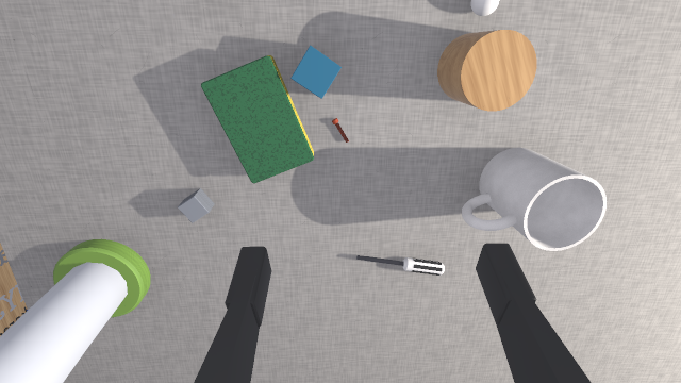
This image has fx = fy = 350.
In the real scene, the screwdriver at column 411, row 264 and the block at column 316, row 71 are separated by 23.1 centimeters, point to point.
The camera sees the mug at column 551, row 211 at a depth of 35.3 centimeters.
The depth of the bolt at column 339, row 129 is 33.9 centimeters.
The distance separating the bolt at column 339, row 129 and the cylinder at column 487, row 69 is roughly 13.8 centimeters.
In this image, the depth of the cylinder at column 487, row 69 is roughly 27.6 centimeters.
